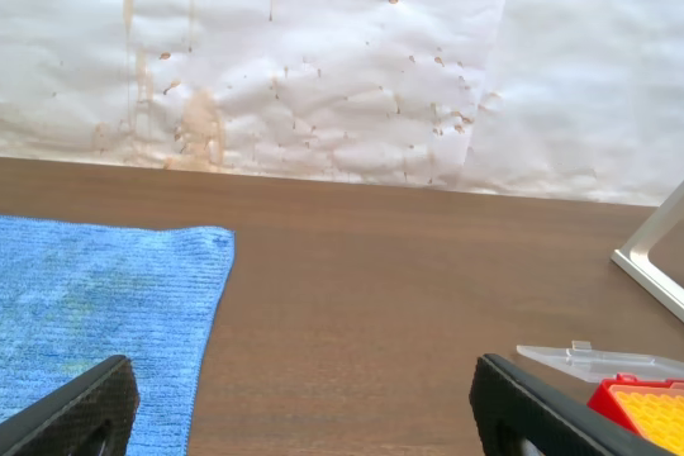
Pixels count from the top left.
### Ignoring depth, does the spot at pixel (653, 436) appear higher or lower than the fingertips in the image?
lower

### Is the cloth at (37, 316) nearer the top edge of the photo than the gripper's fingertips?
yes

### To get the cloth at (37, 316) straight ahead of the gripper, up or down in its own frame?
down

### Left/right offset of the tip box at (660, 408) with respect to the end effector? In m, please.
right by 0.199 m

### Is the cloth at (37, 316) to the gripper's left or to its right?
left

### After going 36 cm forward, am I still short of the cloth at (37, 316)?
no

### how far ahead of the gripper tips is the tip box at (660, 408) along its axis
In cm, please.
10.2 cm

